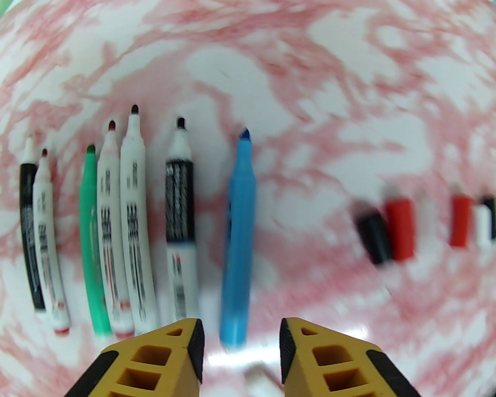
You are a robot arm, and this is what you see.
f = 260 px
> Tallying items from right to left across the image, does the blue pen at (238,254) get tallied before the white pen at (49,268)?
Yes.
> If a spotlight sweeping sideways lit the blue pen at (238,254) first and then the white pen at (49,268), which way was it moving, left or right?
Left.
